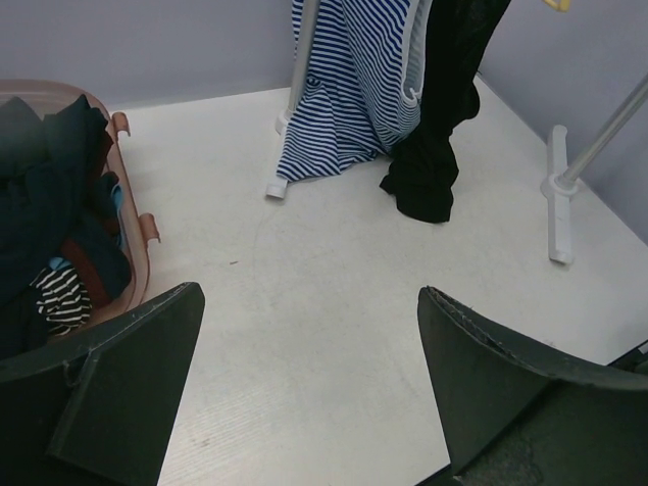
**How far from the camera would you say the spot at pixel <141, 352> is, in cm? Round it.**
10 cm

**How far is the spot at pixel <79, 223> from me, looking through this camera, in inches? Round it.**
17 in

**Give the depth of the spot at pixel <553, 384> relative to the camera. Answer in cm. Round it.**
6 cm

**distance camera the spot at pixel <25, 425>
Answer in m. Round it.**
0.06 m

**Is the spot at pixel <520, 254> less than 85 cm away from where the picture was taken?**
yes

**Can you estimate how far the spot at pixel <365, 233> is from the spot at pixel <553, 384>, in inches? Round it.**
23 in

